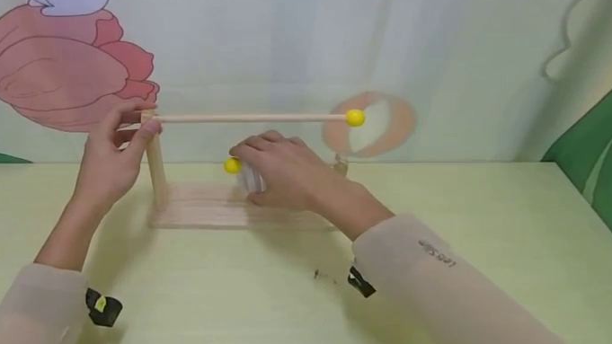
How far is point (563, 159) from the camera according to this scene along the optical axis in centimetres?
82.4

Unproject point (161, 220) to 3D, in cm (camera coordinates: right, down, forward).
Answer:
(-20.7, 7.8, 65.5)

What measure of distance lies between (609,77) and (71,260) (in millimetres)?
744

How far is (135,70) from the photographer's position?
60.0 cm

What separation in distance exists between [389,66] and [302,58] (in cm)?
12.7

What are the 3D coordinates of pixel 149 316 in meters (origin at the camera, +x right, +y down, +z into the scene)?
(-0.187, 0.192, 0.559)

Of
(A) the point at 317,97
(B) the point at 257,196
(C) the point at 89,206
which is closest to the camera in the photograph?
(C) the point at 89,206

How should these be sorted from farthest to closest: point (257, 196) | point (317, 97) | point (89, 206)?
point (317, 97) > point (257, 196) > point (89, 206)

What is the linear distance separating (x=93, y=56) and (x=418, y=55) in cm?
44.2

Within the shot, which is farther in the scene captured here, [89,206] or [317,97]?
[317,97]

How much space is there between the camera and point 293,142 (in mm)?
597

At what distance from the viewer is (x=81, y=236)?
45.7 centimetres

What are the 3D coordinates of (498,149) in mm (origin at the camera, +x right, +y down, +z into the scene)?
(315, -44, 822)

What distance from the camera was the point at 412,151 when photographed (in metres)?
0.806

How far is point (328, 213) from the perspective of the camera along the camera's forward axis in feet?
1.668

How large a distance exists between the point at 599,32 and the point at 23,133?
0.954m

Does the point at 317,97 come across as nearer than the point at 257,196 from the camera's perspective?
No

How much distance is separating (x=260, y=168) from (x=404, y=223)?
0.183 metres

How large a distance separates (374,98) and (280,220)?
0.798ft

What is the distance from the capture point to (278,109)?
26.84 inches

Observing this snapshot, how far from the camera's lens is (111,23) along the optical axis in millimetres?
537

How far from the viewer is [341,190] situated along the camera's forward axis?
0.513 meters
